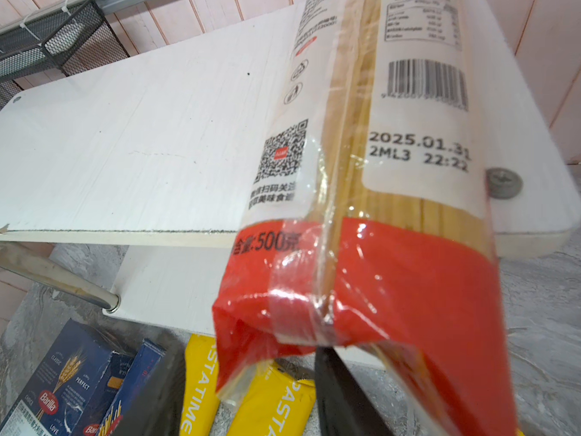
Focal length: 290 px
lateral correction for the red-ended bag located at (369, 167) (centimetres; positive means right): 3.4
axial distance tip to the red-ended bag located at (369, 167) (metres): 0.018
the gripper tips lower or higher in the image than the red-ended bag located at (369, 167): lower
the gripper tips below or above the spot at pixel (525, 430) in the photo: above
